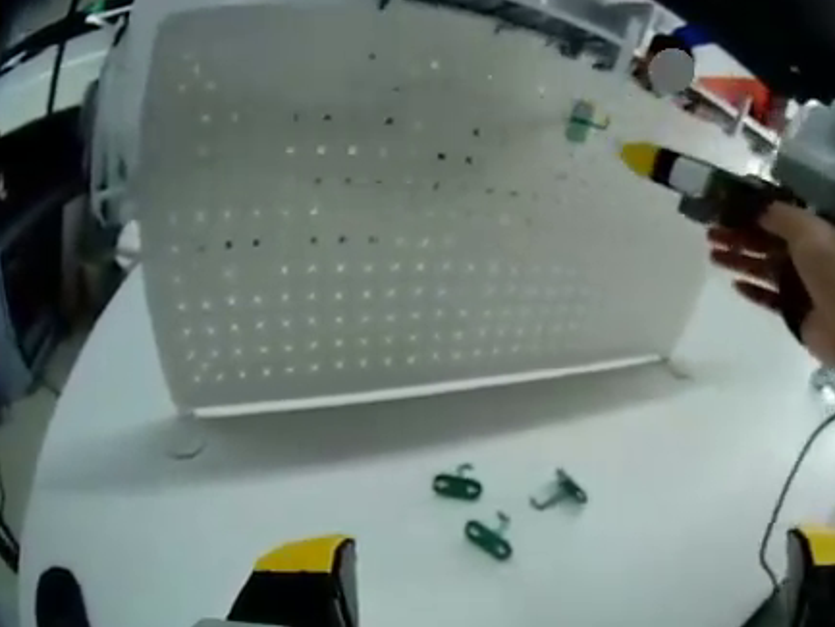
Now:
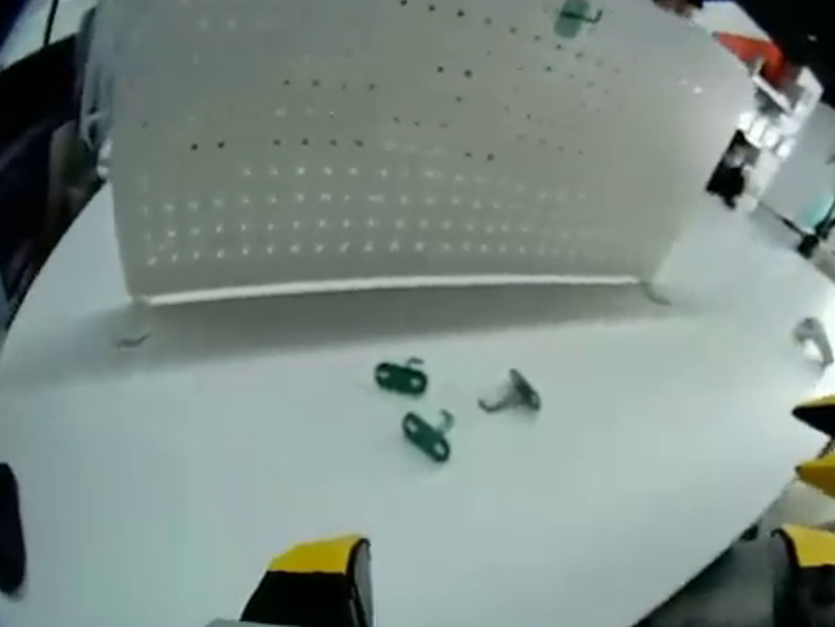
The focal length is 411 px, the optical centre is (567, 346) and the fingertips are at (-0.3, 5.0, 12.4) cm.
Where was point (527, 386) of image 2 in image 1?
[573, 483]
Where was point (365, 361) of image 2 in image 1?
[420, 471]
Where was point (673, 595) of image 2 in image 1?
out of view
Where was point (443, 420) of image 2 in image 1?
[500, 522]
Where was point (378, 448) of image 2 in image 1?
[443, 553]
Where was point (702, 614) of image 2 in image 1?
out of view
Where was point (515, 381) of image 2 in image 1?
[562, 479]
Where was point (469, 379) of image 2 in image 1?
[519, 481]
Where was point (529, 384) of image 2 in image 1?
[574, 481]
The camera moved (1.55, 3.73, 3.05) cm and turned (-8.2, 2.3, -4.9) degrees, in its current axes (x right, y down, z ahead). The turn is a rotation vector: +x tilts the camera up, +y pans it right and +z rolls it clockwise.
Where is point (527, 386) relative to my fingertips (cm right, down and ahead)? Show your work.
Match in image 1: (573, 483)
Lens distortion: too large to triangulate
Estimated depth ≈ 34.5 cm
Right of the camera = (x − centre x) × depth / focal length = (527 − 567) × 34.5 / 411 = -3.4 cm
Down from the camera = (y − centre y) × depth / focal length = (386 − 346) × 34.5 / 411 = 3.4 cm
Offset = (right, down, depth) − fingertips = (-3.4, 3.4, 34.5) − (-0.3, 5.0, 12.4) = (-3.1, -1.6, 22.1) cm
If I closed now, would that point be between the fingertips? no
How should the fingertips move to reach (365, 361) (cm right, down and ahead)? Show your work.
Match in image 1: (420, 471)
Lens distortion: too large to triangulate
Estimated depth ≈ 31.9 cm
Right of the camera ≈ -17.1 cm
Down from the camera ≈ 1.3 cm
Offset = (right, down, depth) − fingertips = (-17.1, 1.3, 31.9) − (-0.3, 5.0, 12.4) = (-16.8, -3.7, 19.5) cm
If I closed now, would that point be between the fingertips? no
